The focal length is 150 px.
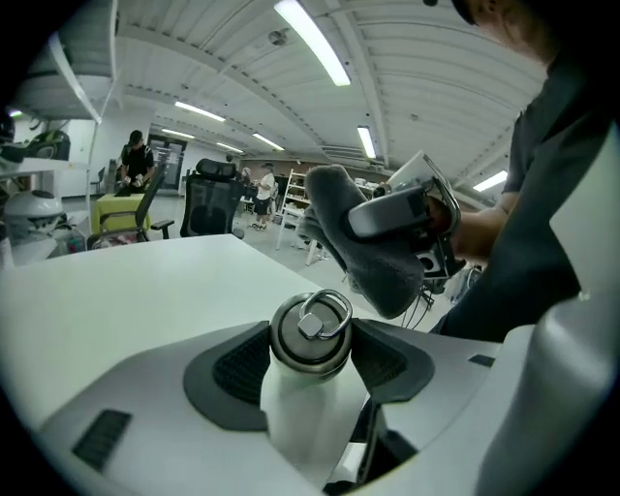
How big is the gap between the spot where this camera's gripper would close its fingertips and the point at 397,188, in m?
0.176

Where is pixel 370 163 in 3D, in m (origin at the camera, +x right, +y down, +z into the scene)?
(1.763, -2.480, 3.651)

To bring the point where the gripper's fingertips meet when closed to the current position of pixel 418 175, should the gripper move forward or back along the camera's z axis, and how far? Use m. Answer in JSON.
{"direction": "forward", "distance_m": 0.025}

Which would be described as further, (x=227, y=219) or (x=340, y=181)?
(x=227, y=219)

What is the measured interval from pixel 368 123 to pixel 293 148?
290.9 cm

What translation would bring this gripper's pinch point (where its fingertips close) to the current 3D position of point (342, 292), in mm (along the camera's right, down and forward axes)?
(449, 520, 1810)

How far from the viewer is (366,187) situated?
365.8 cm

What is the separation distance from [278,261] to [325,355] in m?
2.256

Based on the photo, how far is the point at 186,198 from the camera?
1.004 m

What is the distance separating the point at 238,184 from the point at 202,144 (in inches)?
222.52

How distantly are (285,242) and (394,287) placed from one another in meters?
3.129

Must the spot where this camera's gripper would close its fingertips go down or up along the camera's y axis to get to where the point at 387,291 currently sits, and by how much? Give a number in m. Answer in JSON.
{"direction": "up", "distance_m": 0.025}

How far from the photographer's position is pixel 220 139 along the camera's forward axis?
416.8cm

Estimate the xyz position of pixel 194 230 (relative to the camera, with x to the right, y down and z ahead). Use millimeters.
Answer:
(-1006, -175, 1094)

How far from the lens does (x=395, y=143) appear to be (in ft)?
8.451

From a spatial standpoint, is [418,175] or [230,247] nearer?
[418,175]

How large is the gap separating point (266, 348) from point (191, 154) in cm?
690.0

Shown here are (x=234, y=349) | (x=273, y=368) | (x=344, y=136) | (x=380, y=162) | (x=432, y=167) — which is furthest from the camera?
(x=380, y=162)

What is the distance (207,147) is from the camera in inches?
167.91

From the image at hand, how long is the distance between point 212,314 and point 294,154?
5553mm

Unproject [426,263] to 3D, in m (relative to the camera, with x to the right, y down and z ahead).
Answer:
(0.131, 0.015, 0.137)

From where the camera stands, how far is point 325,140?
11.860 feet

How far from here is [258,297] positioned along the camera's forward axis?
0.279 meters

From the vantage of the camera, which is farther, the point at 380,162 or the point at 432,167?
the point at 380,162

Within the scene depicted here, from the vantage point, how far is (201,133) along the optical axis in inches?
151.91

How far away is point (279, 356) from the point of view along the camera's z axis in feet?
0.234

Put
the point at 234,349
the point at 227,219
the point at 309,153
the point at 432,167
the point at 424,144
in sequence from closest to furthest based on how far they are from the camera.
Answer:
the point at 234,349 → the point at 432,167 → the point at 227,219 → the point at 424,144 → the point at 309,153
